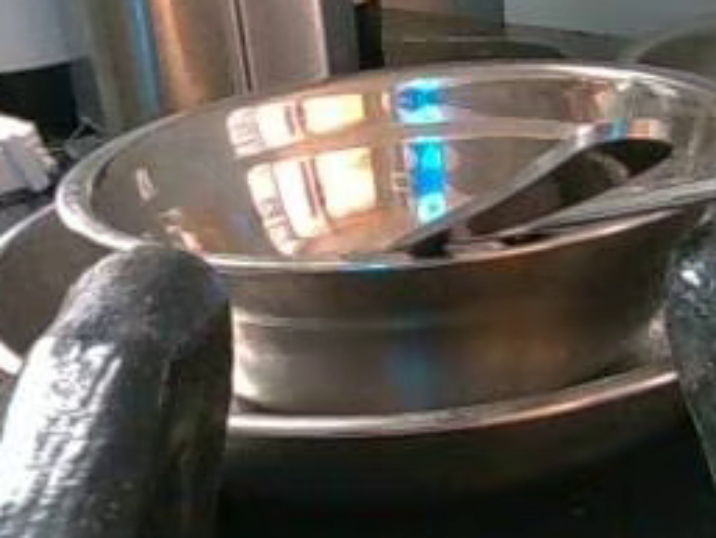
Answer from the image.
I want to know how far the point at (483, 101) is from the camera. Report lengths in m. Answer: around 0.266 metres
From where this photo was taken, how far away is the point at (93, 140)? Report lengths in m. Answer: around 0.447 metres
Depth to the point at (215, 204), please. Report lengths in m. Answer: around 0.262 metres
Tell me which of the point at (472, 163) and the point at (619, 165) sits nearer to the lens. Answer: the point at (619, 165)
